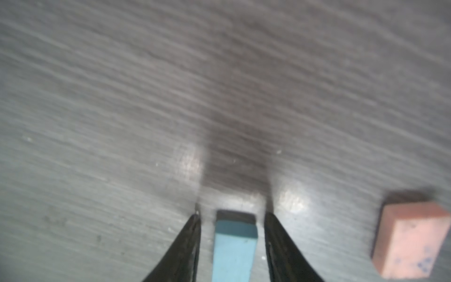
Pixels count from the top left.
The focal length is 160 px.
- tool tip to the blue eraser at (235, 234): 0.7 cm
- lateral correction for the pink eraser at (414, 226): Right
